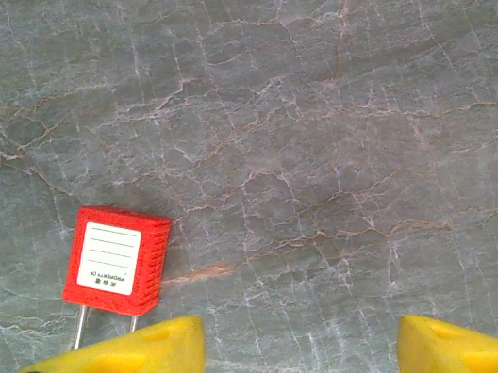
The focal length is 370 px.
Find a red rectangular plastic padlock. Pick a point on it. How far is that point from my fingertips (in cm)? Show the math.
Where the fingertips would meet: pixel (301, 333), depth ≈ 9.3 cm
Red rectangular plastic padlock: pixel (119, 250), depth ≈ 16.8 cm
Ahead = object depth − fingertip depth = 16.8 − 9.3 = 7.5 cm
Right of the fingertips ≈ -8.3 cm
Down from the fingertips ≈ -1.0 cm
Total distance = √(ahead² + right² + down²) = √(7.5² + (-8.3)² + (-1.0)²) = 11.2 cm
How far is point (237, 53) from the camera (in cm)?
18.5
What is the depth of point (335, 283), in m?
0.181
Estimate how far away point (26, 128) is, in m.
0.193
